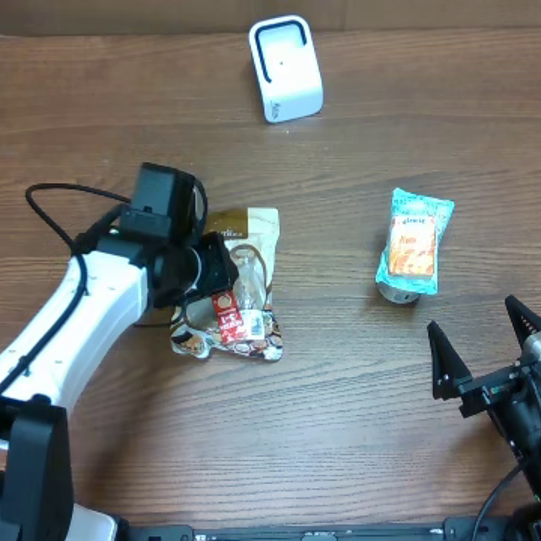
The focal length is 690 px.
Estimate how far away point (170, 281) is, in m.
0.653
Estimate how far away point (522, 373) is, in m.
0.737
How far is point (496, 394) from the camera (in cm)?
67.6
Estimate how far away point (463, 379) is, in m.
0.678
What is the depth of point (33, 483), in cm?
42.5
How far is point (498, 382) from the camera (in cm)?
67.9
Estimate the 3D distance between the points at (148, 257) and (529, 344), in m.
0.431
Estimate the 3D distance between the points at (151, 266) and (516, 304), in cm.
39.7
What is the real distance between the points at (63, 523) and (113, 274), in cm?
19.5
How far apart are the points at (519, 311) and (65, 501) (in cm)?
50.1
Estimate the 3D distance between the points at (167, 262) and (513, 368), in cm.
35.7
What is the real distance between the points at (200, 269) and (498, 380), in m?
0.333
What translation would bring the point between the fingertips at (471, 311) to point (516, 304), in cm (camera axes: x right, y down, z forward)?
4.9, -0.8, -0.1
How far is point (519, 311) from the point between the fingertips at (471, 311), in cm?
5.2
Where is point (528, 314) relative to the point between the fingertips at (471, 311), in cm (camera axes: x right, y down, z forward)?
5.7, 0.2, -1.6
